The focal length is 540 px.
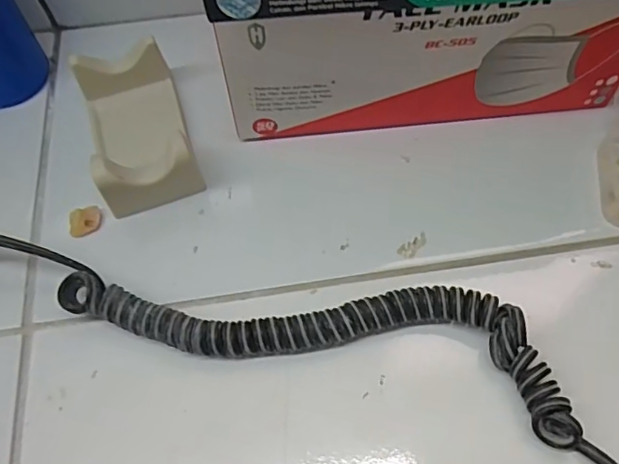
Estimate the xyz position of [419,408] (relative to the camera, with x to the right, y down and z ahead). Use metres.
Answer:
(0.046, 0.073, 0.219)

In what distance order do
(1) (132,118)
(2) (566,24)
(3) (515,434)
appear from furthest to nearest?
(1) (132,118) > (2) (566,24) > (3) (515,434)

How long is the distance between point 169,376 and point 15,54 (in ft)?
0.655

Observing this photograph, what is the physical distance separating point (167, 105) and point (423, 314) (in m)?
0.176

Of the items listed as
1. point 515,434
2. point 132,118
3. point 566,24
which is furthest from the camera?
point 132,118

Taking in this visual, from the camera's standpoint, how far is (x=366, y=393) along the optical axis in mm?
223

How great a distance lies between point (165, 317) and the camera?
0.229 metres

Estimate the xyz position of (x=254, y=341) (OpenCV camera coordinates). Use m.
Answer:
(-0.023, 0.046, 0.224)

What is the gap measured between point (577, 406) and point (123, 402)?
189mm

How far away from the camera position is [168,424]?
0.726ft

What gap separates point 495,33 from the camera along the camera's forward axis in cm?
23.8

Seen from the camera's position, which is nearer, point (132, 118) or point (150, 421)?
point (150, 421)

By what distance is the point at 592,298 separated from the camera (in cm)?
24.0

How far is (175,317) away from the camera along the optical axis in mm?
228

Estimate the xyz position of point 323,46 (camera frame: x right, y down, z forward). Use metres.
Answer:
(0.006, -0.080, 0.239)

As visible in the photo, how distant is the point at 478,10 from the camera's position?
22.8cm

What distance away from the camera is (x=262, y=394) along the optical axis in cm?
22.4

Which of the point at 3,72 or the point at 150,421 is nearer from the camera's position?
the point at 150,421

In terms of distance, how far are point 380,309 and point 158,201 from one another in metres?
0.119

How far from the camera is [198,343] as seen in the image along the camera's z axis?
223 mm

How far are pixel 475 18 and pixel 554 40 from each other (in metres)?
0.044

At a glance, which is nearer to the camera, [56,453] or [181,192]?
[56,453]

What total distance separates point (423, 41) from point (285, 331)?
13.8cm
